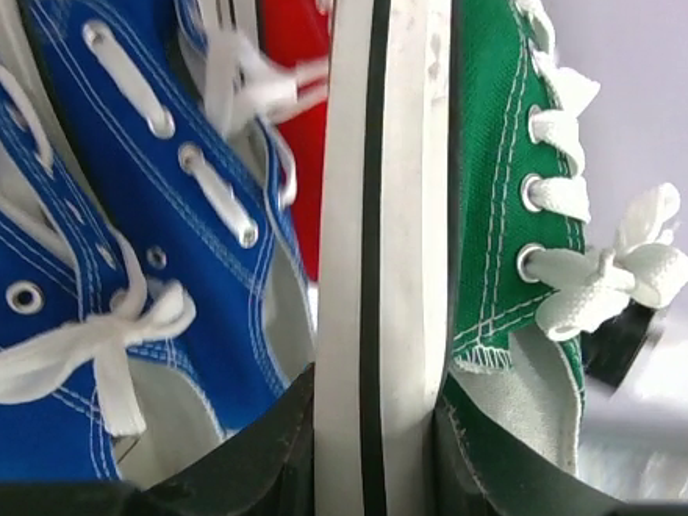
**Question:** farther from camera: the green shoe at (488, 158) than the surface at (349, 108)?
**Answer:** yes

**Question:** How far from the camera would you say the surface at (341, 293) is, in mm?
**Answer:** about 108 mm

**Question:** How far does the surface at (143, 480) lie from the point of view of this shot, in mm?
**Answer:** about 199 mm

